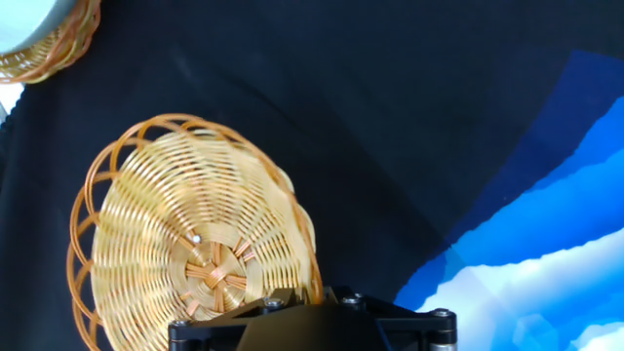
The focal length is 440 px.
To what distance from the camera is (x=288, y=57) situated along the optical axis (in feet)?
1.020

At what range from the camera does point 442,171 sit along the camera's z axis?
277mm

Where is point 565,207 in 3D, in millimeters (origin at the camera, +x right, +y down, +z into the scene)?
(144, 15, 254)

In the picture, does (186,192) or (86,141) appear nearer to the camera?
(186,192)

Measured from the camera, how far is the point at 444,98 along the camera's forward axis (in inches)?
10.88

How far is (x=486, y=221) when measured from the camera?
26.9 centimetres

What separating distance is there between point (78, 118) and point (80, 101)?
0.55 inches

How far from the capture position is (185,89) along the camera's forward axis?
33.9 cm

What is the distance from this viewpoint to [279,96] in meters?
0.313

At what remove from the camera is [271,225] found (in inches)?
9.55

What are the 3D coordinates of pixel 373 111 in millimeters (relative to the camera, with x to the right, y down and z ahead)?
(38, -46, 291)

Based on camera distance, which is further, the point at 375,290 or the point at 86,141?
the point at 86,141

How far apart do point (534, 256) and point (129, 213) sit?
0.774 ft

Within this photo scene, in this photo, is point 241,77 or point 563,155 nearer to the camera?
point 563,155

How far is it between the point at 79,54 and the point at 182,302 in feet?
0.769

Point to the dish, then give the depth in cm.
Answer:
(190, 249), 26.1 cm

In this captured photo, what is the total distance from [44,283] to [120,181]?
0.213 metres

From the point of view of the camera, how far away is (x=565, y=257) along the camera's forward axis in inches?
10.01
